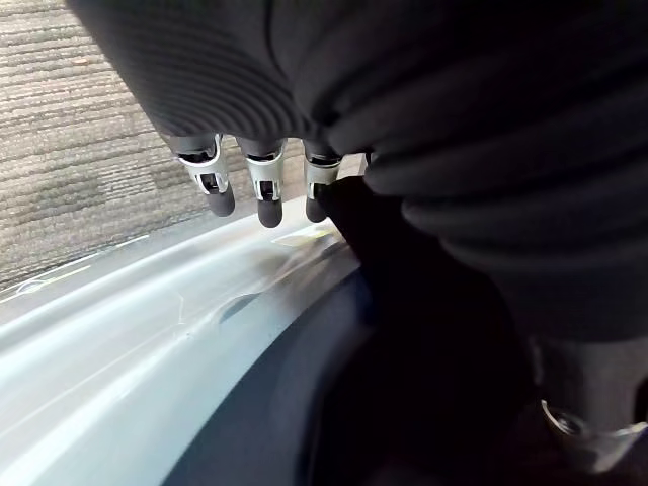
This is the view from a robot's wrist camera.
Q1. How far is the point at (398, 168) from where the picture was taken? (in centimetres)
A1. 6.8 centimetres

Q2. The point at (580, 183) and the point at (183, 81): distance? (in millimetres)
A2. 82 millimetres

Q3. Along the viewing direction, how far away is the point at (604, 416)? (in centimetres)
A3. 6.9 centimetres

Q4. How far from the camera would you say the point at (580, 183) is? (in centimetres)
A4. 5.1 centimetres

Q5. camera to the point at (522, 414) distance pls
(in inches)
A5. 4.1 inches

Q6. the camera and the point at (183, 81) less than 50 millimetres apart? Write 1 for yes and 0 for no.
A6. 0

